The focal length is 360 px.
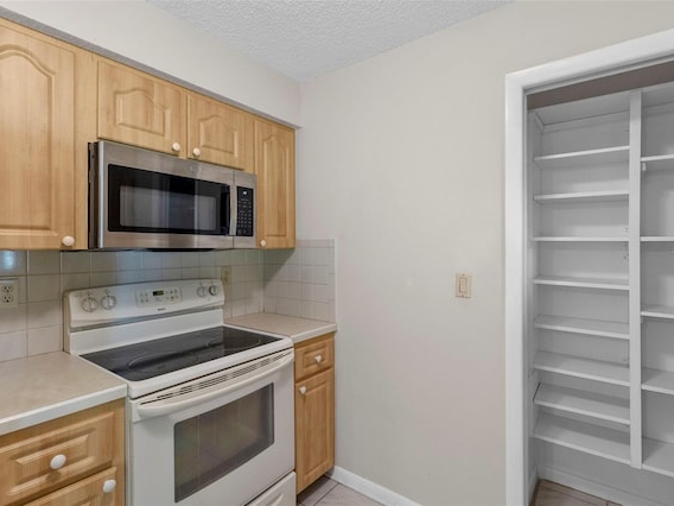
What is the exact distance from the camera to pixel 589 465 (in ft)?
6.65

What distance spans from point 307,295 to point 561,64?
1647 millimetres

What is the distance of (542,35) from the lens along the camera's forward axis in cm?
144

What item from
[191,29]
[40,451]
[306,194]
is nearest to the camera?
[40,451]

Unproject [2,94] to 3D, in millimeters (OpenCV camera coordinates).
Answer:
(-1069, -507, 1155)

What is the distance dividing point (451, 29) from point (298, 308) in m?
1.69

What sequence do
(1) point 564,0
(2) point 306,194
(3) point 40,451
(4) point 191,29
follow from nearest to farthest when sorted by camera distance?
(3) point 40,451 < (1) point 564,0 < (4) point 191,29 < (2) point 306,194

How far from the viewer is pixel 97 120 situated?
1.37 m

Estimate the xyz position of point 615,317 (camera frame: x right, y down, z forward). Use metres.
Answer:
(1.50, 0.35, 1.97)

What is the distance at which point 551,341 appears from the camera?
2145 mm

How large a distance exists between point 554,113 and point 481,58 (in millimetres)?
660

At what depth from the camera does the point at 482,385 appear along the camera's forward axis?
160 cm

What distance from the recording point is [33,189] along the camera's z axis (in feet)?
4.03

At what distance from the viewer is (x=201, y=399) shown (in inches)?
52.0

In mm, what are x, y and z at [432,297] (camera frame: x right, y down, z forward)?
(456, 213, 1740)

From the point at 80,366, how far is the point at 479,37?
2106mm

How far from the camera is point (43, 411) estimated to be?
1003 mm

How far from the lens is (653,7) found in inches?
48.5

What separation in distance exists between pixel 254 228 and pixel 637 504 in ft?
8.07

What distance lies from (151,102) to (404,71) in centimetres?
118

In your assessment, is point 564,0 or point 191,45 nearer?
point 564,0

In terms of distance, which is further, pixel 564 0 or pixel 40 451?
pixel 564 0

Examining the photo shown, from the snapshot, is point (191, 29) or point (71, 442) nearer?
point (71, 442)
